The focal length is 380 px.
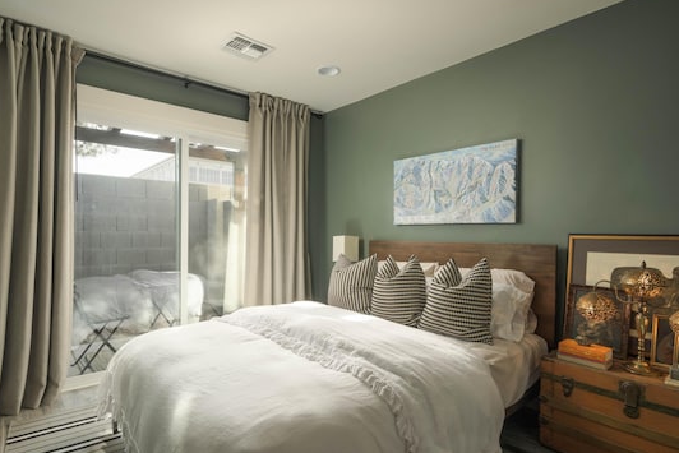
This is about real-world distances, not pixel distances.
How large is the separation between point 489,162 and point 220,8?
2103 mm

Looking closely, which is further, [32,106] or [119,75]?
[119,75]

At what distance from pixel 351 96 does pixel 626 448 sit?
134 inches

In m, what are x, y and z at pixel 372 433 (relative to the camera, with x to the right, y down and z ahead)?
(0.11, 0.73, 1.33)

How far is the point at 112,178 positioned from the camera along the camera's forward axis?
3.17m

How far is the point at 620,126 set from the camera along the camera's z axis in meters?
2.31

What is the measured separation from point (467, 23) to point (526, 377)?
2.23 m

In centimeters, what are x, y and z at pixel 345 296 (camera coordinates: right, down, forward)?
(4, 55, 293)

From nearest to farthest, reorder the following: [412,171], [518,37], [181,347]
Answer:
[181,347]
[518,37]
[412,171]

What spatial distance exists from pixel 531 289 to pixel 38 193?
3.42m

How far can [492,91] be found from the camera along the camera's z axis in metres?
2.92

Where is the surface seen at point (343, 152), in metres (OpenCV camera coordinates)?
(0.04, -0.80, 4.18)

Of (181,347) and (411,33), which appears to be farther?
(411,33)

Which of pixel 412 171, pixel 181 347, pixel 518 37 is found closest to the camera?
pixel 181 347

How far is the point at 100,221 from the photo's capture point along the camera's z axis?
3097 millimetres

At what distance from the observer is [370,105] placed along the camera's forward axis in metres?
3.88

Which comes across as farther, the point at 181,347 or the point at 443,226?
the point at 443,226

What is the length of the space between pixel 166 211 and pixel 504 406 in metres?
3.06

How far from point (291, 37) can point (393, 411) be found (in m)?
2.46

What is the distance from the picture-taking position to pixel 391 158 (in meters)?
3.66

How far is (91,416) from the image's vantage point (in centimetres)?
246

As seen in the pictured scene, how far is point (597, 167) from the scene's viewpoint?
2.39 metres

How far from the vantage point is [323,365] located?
1.72 m
